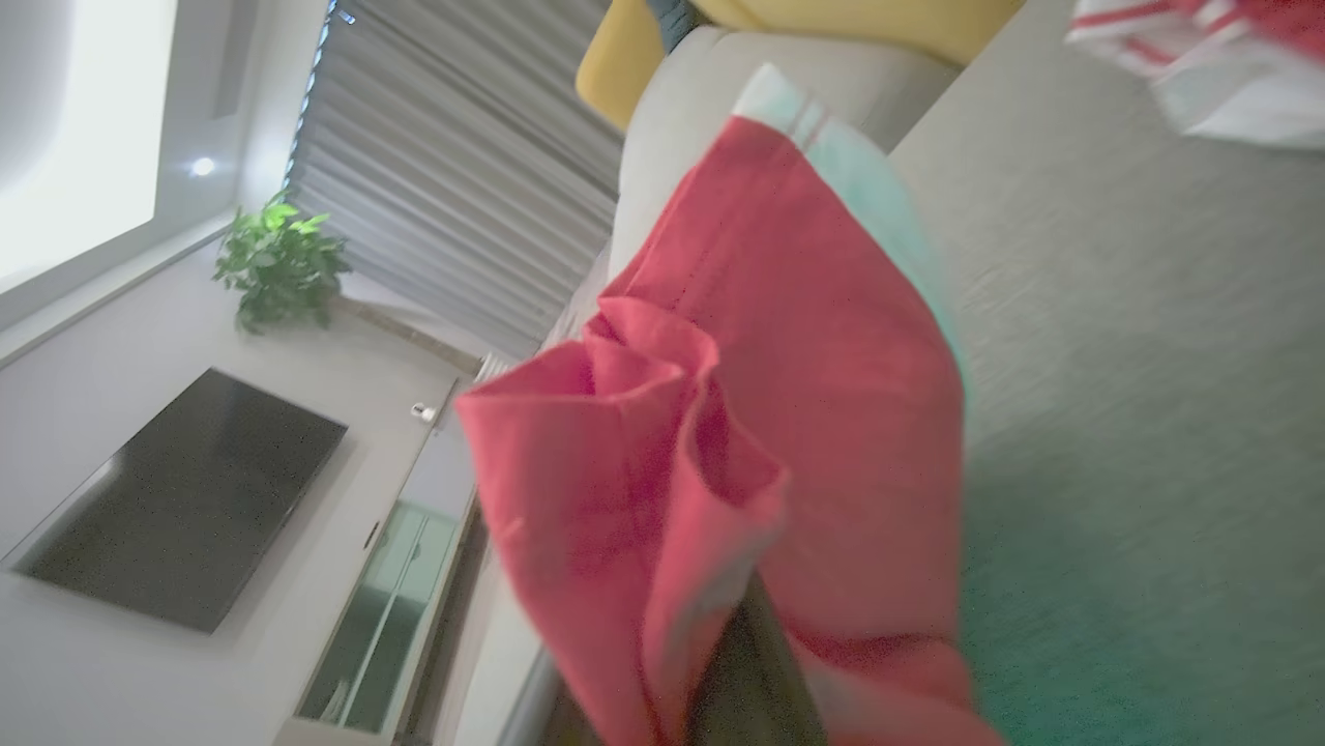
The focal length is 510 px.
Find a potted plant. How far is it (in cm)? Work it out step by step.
Pixel: (283, 262)
Opposite edges: (253, 332), (301, 220)
Span in the image = sqrt((301 - 253)^2 + (332 - 220)^2) = 122 px
Physical span: about 73.7 cm
Distance from the camera = focal length * physical span / span in the image = 510 * 73.7 / 122 = 308.1 cm
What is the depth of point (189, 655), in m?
1.841
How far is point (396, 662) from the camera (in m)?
2.034
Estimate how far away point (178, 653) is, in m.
1.823
